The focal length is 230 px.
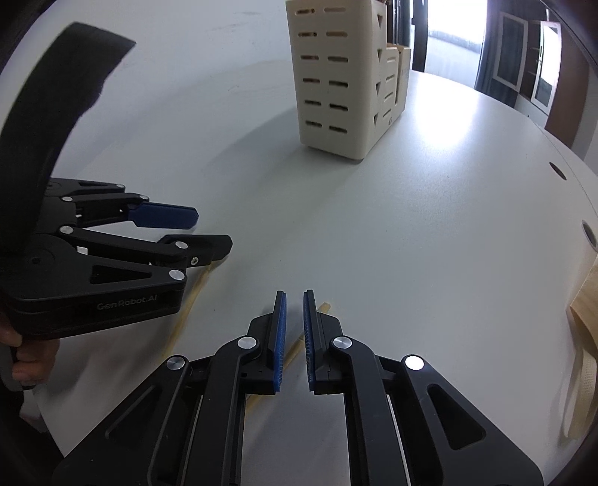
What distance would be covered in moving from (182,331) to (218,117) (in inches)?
13.68

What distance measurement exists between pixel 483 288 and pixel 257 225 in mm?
179

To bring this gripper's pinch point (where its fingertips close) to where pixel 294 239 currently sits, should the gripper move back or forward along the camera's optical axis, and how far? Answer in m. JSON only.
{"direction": "forward", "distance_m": 0.035}

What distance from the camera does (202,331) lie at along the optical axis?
0.125m

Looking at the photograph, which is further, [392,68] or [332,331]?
[392,68]

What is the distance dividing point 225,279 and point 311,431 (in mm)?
109

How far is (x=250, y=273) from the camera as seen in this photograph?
14.9 cm

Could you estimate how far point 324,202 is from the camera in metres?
0.184

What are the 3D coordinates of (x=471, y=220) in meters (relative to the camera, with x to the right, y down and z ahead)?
(0.153, -0.022, 0.162)

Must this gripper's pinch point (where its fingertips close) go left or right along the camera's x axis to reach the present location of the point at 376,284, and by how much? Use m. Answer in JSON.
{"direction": "right", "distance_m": 0.047}

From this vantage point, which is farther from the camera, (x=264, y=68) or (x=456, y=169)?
(x=264, y=68)

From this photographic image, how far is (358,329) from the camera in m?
0.121

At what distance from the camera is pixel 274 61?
0.694 m

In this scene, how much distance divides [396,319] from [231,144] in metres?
0.264

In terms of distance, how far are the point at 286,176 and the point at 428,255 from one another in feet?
0.463

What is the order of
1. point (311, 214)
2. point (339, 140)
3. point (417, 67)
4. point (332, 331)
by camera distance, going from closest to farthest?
point (332, 331), point (311, 214), point (339, 140), point (417, 67)

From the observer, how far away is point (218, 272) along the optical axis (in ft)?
0.495

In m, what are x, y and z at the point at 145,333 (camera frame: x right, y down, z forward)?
(-0.105, 0.061, 0.123)

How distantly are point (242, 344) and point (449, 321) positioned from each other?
12.2 cm

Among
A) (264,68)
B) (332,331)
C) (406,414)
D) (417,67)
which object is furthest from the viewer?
(417,67)

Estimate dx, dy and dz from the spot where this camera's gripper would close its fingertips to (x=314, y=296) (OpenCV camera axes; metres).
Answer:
(0.008, -0.005, 0.007)

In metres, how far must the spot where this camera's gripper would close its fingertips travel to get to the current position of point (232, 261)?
0.060

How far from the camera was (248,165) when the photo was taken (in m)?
0.227

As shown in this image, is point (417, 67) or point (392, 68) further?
point (417, 67)

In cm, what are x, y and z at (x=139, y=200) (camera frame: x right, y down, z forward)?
(-10.9, -3.0, 12.7)

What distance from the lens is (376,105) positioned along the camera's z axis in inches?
7.07

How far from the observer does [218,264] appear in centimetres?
15.5
